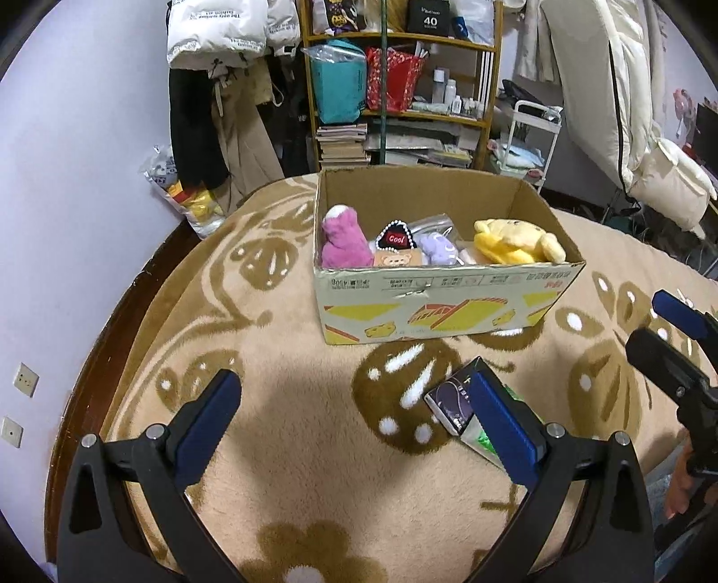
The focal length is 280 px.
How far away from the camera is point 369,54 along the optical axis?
699 mm

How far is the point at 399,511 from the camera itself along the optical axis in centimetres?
17.2

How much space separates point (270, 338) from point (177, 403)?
0.131 meters

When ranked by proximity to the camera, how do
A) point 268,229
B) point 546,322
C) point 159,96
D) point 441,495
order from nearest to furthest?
1. point 441,495
2. point 546,322
3. point 268,229
4. point 159,96

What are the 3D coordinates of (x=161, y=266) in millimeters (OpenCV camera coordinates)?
(-829, -113, 977)

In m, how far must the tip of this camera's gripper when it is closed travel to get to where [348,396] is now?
0.123

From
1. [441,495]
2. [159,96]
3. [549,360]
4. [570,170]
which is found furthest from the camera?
[570,170]

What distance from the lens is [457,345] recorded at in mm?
267

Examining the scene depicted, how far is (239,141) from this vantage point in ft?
2.829

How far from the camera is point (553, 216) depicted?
0.230m

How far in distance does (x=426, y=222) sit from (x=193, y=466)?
28.2 centimetres

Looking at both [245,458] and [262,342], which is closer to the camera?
[245,458]

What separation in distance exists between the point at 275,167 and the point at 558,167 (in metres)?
1.424

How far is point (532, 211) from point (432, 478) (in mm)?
298

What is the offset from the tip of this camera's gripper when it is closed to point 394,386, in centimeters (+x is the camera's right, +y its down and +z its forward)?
(3.6, 5.1, 11.2)

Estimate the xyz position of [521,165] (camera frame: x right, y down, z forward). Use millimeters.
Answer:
(601, -462, 793)

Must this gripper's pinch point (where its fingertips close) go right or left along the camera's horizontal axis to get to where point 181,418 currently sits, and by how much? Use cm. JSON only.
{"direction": "left", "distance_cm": 5.6}

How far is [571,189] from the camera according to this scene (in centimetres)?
114.7

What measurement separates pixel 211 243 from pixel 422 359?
0.386 metres

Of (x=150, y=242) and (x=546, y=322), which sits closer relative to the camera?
(x=546, y=322)

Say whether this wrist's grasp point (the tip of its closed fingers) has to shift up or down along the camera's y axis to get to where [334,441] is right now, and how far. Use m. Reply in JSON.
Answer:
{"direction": "down", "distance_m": 0.092}

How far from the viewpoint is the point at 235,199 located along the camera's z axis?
1004 mm

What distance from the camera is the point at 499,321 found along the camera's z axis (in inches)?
10.01

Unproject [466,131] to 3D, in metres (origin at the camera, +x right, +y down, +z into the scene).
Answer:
(0.456, -0.658, 0.925)

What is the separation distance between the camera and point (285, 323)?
0.289 m

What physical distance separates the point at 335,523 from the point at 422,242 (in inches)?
10.61

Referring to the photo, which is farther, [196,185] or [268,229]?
[196,185]
